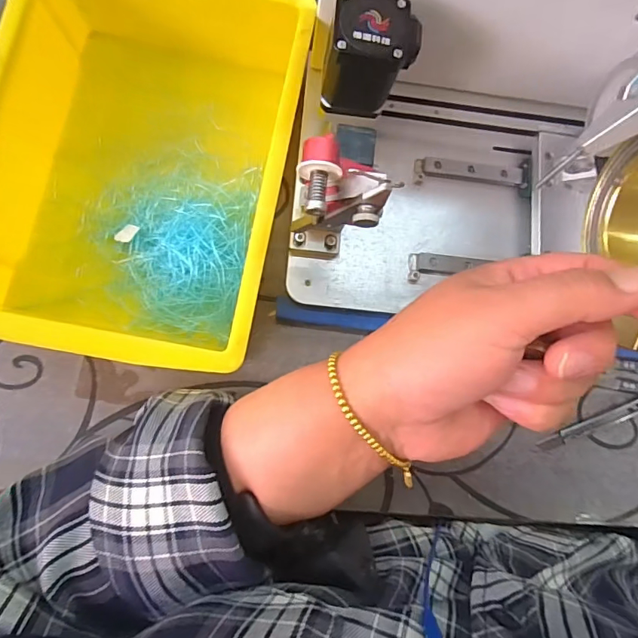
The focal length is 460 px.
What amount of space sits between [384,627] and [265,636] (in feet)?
0.168

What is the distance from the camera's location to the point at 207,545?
0.210 metres

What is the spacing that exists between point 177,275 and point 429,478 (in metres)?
0.224

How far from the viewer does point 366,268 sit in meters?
0.317

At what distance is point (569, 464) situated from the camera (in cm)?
34.4

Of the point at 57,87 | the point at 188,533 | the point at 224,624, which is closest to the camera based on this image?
the point at 224,624

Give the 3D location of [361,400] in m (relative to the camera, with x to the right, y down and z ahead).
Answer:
(0.018, 0.033, 0.195)

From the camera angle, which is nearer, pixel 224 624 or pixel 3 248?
pixel 224 624

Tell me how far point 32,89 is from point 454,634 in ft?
1.243

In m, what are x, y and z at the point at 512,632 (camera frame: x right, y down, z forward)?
(0.085, 0.137, 0.212)

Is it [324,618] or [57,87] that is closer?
[324,618]

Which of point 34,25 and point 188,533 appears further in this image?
point 34,25

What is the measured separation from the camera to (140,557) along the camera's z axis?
21.4 centimetres

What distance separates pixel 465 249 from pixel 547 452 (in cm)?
16.0

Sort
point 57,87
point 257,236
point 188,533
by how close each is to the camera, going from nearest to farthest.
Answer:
point 188,533 < point 257,236 < point 57,87

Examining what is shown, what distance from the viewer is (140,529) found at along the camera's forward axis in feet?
0.706

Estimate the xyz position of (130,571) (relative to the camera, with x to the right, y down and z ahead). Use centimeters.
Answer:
(-8.6, 11.4, 21.4)

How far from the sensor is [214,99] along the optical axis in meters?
0.333

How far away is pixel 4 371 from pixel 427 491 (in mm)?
300

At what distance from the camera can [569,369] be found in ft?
0.594

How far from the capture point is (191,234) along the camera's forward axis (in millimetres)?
301

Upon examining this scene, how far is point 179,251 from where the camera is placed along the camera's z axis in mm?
295

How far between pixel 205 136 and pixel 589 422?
13.96 inches
